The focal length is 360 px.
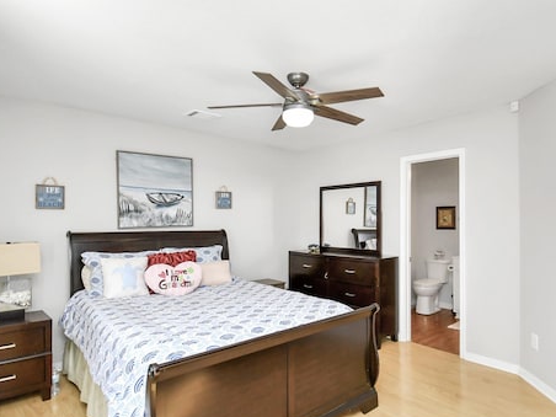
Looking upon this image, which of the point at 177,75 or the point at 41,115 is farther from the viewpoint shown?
the point at 41,115

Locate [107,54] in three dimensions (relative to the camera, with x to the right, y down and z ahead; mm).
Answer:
(-1106, -1001, 2473)

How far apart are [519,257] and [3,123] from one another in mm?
4760

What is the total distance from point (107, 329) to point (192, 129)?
262 cm

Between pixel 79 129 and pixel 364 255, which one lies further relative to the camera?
pixel 364 255

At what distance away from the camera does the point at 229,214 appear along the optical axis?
4690 millimetres

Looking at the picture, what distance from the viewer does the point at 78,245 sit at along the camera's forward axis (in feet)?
11.6

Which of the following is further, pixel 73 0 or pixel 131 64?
pixel 131 64

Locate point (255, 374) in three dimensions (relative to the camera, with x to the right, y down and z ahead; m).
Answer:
(-0.13, 0.95, 2.03)

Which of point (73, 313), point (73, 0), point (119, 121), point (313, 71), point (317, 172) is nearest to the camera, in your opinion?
point (73, 0)

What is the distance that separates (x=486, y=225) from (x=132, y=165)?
3672 mm

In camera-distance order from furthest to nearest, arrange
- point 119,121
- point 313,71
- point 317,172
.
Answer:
point 317,172, point 119,121, point 313,71

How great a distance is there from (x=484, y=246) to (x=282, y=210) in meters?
2.69

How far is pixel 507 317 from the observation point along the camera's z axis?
3216mm

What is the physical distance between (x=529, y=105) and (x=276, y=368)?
300 centimetres

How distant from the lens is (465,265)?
3.53 metres

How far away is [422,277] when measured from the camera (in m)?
5.65

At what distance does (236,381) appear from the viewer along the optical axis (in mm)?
1950

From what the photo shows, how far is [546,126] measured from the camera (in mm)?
2782

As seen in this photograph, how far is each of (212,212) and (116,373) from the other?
271 cm

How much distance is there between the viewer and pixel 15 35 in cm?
227

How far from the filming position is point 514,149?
322cm

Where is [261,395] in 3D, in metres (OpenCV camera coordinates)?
(-0.09, 1.09, 2.05)
